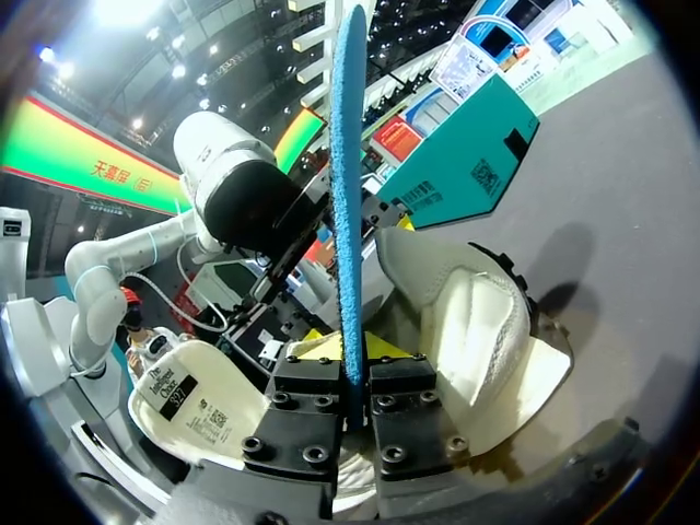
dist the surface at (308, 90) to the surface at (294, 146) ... 6.9 feet
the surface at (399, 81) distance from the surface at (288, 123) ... 14.4 feet
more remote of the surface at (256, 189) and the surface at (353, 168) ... the surface at (256, 189)
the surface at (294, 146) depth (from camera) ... 23.1 feet
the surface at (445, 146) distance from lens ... 0.9 feet
